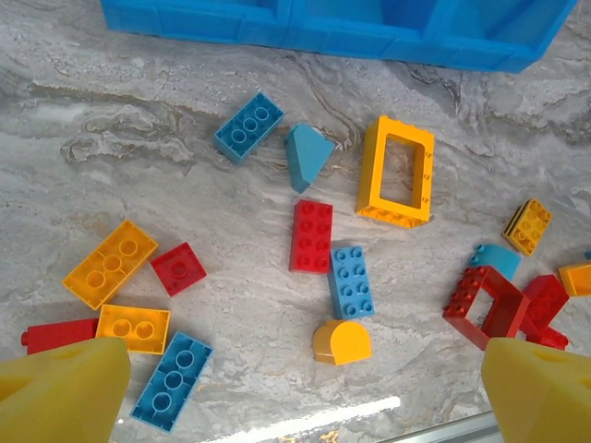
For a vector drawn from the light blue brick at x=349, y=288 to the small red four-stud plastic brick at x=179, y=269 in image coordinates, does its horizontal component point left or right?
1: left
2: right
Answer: 1: left
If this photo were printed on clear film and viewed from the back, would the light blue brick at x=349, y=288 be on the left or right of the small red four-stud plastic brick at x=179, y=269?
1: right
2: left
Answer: 2: left
